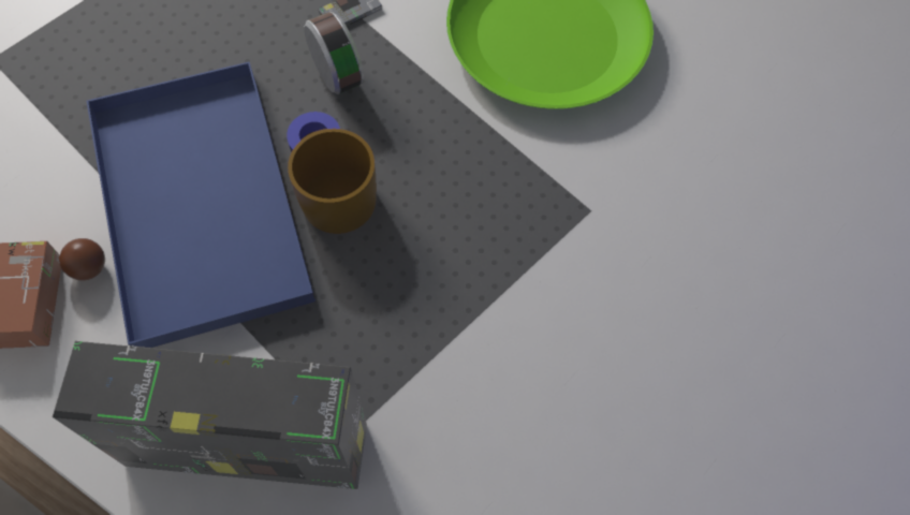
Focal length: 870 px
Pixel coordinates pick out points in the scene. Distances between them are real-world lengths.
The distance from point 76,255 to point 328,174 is 26 cm.
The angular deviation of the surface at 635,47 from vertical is 58°.
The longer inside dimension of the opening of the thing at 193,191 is 29 cm.
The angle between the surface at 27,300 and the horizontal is 0°.
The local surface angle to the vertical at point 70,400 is 90°.
